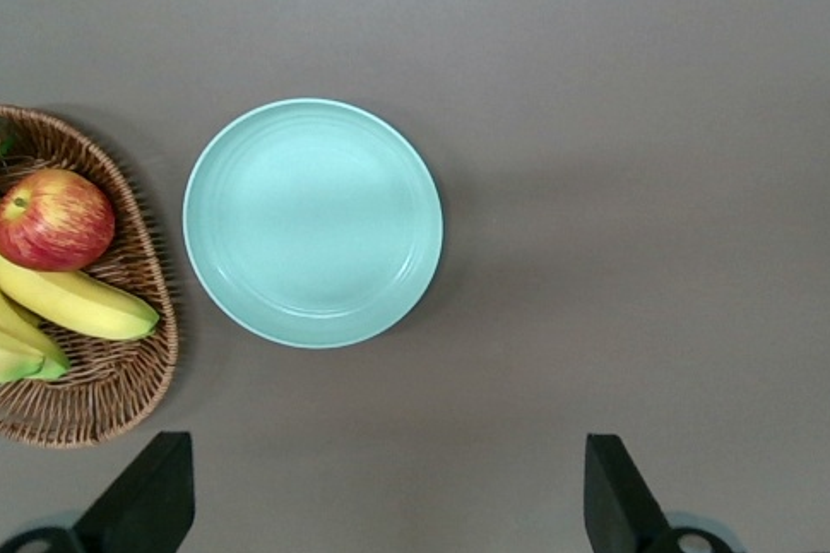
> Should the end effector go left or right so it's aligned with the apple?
left
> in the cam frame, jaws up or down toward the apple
up
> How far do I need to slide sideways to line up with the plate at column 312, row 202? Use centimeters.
8.6 left
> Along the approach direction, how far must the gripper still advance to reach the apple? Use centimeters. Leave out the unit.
29.4
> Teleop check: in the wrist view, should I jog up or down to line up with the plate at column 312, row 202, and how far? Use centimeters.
2.6 up
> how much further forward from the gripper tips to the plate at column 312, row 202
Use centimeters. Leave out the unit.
36.4
